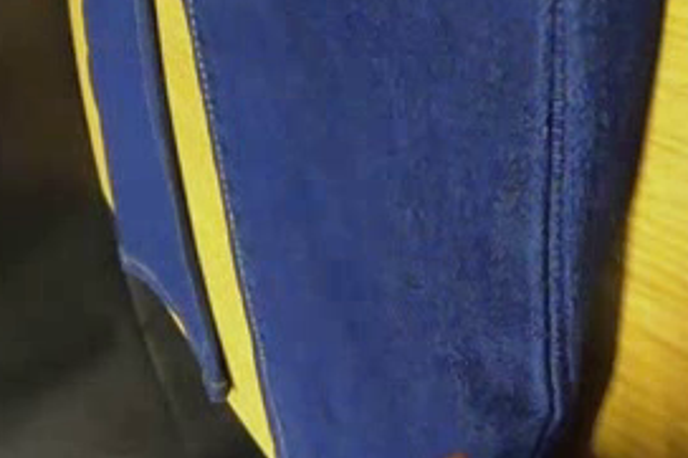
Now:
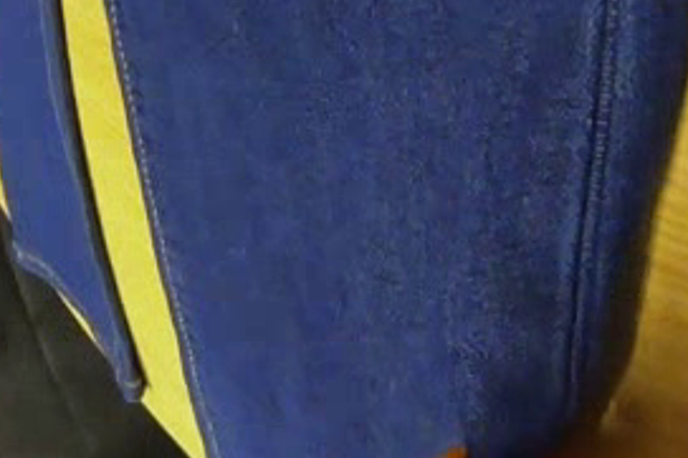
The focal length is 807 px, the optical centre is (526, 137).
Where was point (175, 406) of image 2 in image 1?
[253, 407]
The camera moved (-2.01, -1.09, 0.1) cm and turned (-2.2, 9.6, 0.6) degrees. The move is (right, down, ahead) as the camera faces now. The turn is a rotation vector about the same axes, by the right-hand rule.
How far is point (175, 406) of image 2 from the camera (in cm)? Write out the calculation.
In image 1: (253, 407)
Lens distortion: too large to triangulate
Estimated depth ≈ 33.8 cm
